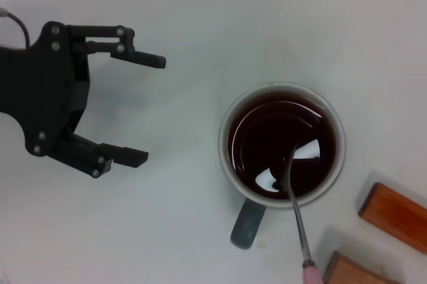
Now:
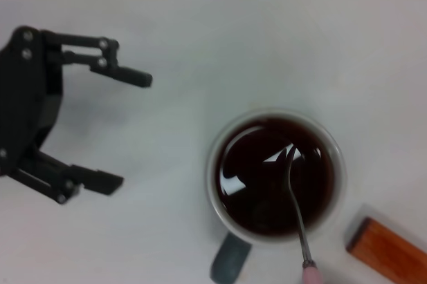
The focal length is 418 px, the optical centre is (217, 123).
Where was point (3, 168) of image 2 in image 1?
[43, 148]
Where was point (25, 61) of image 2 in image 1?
[54, 52]
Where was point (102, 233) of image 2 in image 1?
[132, 208]
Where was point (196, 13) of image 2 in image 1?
[206, 2]
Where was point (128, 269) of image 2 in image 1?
[157, 240]
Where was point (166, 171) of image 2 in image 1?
[186, 150]
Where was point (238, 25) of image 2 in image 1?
[246, 10]
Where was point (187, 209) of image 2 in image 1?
[207, 184]
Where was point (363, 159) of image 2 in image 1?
[371, 129]
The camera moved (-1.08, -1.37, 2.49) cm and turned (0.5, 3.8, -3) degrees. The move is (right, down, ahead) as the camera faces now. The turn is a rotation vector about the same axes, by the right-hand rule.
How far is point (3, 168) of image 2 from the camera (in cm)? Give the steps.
In image 1: (43, 148)
Lens distortion: small
Without the rotation = (43, 148) rotated by (-0.5, -3.8, 3) degrees = (8, 142)
Shift in y = 142 - 168 = -26 px
Pixels from centre = 142 - 123 = 19 px
Depth = (focal length * move down - pixels from centre * move ahead) / shift = (418 * (-1.37) - 19 * 2.49) / (-26) = (-572.66 - 47.31) / (-26) = -619.97 / (-26) = 23.8 cm
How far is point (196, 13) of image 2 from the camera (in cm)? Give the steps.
In image 1: (206, 2)
Lens distortion: small
Without the rotation = (206, 2) rotated by (-0.5, -3.8, 3) degrees = (185, 4)
Shift in x = 185 - 196 = -11 px
Pixels from centre = 185 - 217 = -32 px
Depth = (focal length * move right - pixels from centre * move ahead) / shift = (418 * (-1.08) - (-32) * 2.49) / (-11) = (-451.44 - (-79.68)) / (-11) = -371.76 / (-11) = 33.8 cm
